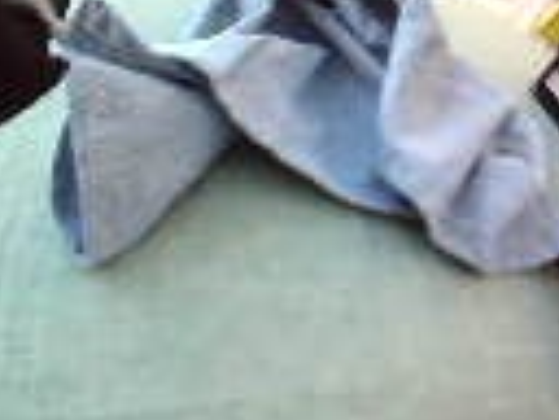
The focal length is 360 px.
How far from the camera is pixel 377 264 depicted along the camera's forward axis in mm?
176

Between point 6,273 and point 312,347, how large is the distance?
17.6 centimetres

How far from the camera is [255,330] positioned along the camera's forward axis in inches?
6.09

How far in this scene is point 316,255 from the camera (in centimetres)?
17.7

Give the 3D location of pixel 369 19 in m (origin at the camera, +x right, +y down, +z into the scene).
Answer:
(0.053, -0.127, 0.212)

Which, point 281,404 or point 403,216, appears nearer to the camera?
point 281,404

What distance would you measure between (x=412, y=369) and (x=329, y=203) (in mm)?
96

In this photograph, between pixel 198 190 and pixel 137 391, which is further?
pixel 198 190

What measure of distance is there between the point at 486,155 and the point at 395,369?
13.5 cm

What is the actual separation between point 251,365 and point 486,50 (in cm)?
44.0

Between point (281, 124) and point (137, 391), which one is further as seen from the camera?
point (281, 124)

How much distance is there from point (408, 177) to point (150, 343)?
0.474 ft

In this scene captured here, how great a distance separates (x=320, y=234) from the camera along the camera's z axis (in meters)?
0.184

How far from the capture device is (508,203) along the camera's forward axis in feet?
0.580

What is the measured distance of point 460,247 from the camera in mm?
173

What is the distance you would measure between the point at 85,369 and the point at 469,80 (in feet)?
0.982

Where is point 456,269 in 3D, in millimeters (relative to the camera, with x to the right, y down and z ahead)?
(96, 27, 178)

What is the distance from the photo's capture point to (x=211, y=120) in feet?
0.570

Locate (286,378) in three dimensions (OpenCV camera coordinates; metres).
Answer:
(0.003, 0.072, 0.143)

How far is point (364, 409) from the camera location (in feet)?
0.445

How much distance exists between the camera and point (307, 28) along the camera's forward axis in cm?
22.7
